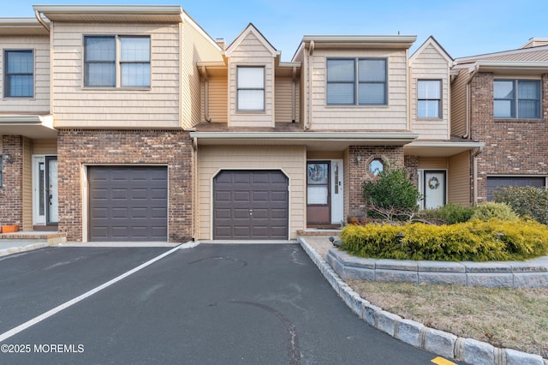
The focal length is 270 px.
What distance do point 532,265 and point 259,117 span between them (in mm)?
7731

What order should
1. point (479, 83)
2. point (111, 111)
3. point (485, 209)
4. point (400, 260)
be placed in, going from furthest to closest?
point (479, 83), point (111, 111), point (485, 209), point (400, 260)

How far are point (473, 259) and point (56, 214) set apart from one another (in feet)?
39.6

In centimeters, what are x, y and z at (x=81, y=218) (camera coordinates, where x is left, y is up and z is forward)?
(589, -109, 843)

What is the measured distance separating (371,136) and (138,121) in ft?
23.5

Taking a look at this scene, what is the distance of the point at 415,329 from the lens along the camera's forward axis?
2.97m

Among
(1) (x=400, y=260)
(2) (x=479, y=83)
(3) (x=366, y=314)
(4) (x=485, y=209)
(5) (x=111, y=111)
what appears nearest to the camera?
(3) (x=366, y=314)

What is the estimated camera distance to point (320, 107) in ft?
30.2

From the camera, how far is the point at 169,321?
3.52 m

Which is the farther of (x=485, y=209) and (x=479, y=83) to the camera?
(x=479, y=83)

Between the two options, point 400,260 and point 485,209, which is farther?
point 485,209

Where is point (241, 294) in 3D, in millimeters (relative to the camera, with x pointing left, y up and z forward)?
(529, -1794, 4414)

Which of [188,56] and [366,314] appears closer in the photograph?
[366,314]

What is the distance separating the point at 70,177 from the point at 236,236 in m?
5.39

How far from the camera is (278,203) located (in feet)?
30.3

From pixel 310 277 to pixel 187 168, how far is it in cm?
524

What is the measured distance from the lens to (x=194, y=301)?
4.16 m

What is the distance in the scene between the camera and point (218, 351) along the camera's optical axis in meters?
2.88

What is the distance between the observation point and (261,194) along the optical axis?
9.23 m

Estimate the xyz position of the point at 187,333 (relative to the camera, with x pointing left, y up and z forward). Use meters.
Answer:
(1.02, -1.78, 3.23)

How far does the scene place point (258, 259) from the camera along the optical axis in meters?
6.67

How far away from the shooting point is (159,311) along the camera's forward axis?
3812 millimetres

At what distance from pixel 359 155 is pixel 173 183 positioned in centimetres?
612
